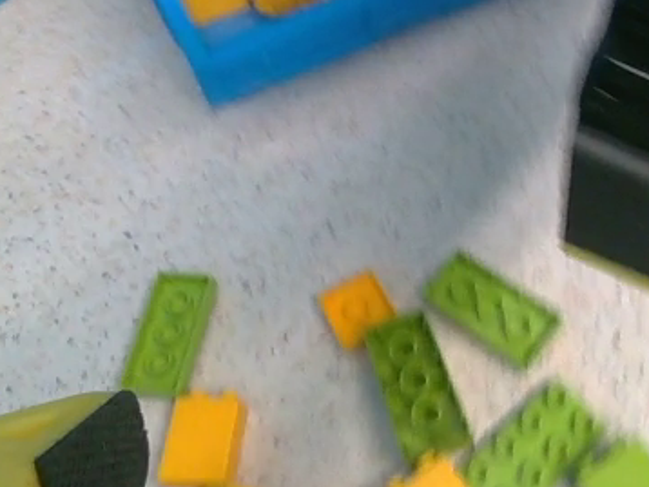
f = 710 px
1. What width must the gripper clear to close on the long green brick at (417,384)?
My estimate is 3.1 centimetres.
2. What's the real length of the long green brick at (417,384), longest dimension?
close to 6.4 centimetres
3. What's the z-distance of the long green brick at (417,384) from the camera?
Estimated at 31.7 centimetres.
